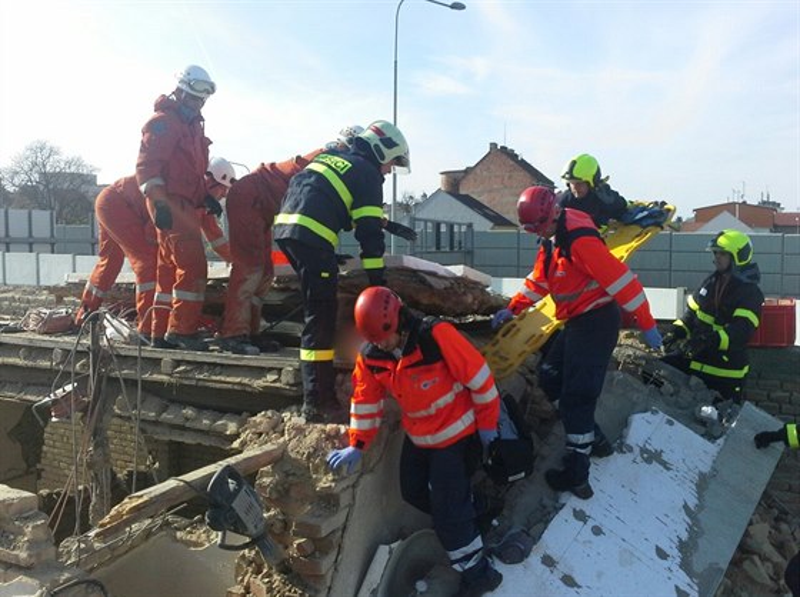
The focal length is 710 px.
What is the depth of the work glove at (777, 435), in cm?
530.1
